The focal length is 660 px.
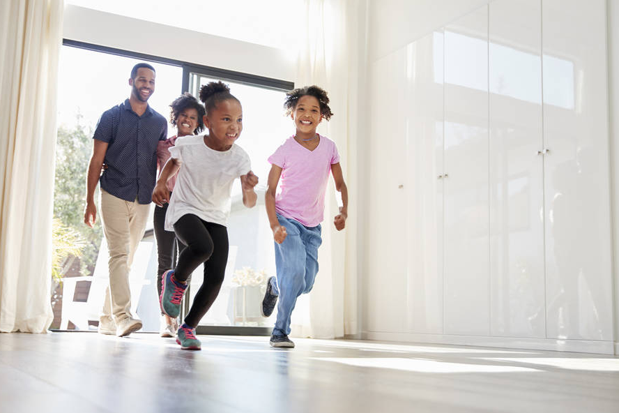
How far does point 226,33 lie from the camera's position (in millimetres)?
5138

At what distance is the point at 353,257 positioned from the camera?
502 cm

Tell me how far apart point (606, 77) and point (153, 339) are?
2.71 meters

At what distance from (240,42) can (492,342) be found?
288 centimetres

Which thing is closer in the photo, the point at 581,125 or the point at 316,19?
the point at 581,125

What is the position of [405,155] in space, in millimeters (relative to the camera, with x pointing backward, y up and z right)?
(-4788, 368, 700)

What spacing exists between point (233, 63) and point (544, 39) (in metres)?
2.32

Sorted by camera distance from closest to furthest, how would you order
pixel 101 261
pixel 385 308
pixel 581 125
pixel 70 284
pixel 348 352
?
pixel 348 352
pixel 581 125
pixel 385 308
pixel 101 261
pixel 70 284

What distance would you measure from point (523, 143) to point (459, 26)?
1082mm

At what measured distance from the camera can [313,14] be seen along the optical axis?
5181mm

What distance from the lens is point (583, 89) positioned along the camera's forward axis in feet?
11.3

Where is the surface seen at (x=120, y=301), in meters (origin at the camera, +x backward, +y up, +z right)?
(-3.51, -0.51, -1.00)

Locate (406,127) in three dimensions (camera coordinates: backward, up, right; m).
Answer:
(-4.81, 0.58, 0.71)

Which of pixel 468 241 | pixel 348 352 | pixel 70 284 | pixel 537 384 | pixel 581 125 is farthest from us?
pixel 70 284

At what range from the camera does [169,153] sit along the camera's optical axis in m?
3.80

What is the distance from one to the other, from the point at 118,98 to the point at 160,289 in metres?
3.81

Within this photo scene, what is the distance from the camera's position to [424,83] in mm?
4651

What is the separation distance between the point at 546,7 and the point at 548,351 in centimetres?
193

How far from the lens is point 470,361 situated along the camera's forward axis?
6.93 feet

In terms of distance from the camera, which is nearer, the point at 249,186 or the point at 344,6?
the point at 249,186

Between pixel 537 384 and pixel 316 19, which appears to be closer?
pixel 537 384

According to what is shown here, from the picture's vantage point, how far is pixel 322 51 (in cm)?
517

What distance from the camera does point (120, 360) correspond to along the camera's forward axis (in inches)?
68.1
